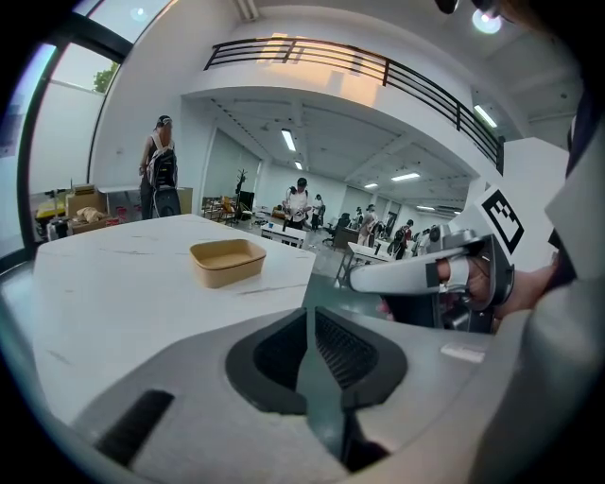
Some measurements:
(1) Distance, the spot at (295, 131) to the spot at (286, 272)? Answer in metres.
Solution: Around 3.82 metres, point to point.
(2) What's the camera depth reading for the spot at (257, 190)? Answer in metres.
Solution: Depth: 4.90 metres.
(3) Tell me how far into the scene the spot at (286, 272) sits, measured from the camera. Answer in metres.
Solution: Approximately 0.39 metres.
